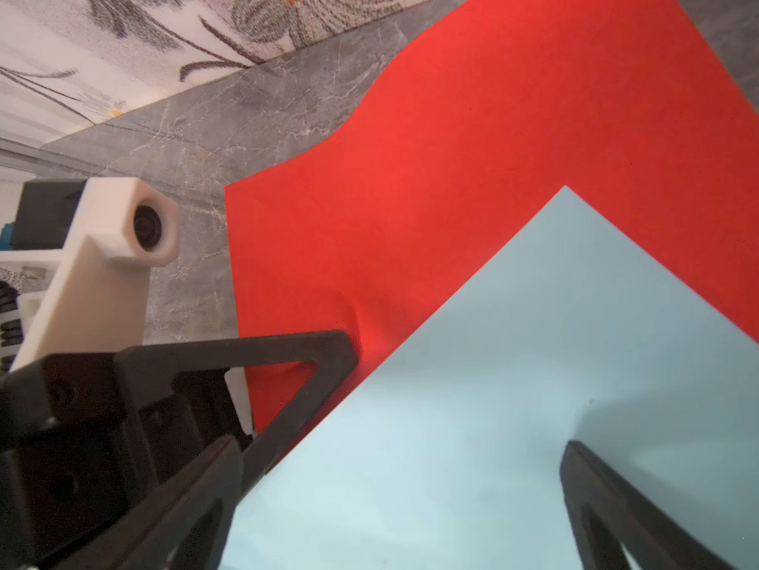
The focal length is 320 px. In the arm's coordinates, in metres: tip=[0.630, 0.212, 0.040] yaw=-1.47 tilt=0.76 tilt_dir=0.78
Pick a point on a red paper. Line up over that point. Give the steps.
Red paper: pixel (537, 96)
Going straight down, the gripper lands at: (432, 434)
Offset right in the image ≈ 0.039 m
Offset up in the image ≈ 0.109 m
Image right, in the arm's axes = (cos(yaw), sin(yaw)) = (cos(-1.47), sin(-1.47)) = (0.101, -0.995)
Image up, in the arm's axes = (-sin(yaw), cos(yaw)) = (0.995, 0.101)
Move = offset right × image right + offset up × image up = 0.039 × (0.101, -0.995) + 0.109 × (0.995, 0.101) = (0.112, -0.028) m
Target = tip + move = (0.630, 0.212) + (0.112, -0.028) = (0.742, 0.184) m
Length of the move = √(0.112² + (-0.028)²) = 0.115 m
Lined up before the move (within 0.02 m)? 0.115 ≥ 0.02, so no
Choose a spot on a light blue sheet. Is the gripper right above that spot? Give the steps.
Light blue sheet: pixel (575, 345)
Going straight down, the gripper lands at: (432, 434)
Offset right in the image ≈ 0.046 m
Offset up in the image ≈ 0.031 m
Image right, in the arm's axes = (cos(yaw), sin(yaw)) = (cos(-1.47), sin(-1.47)) = (0.101, -0.995)
Image up, in the arm's axes = (-sin(yaw), cos(yaw)) = (0.995, 0.101)
Move = offset right × image right + offset up × image up = 0.046 × (0.101, -0.995) + 0.031 × (0.995, 0.101) = (0.035, -0.043) m
Target = tip + move = (0.630, 0.212) + (0.035, -0.043) = (0.665, 0.169) m
Length of the move = √(0.035² + (-0.043)²) = 0.055 m
Lined up (within 0.02 m)? 0.055 ≥ 0.02, so no
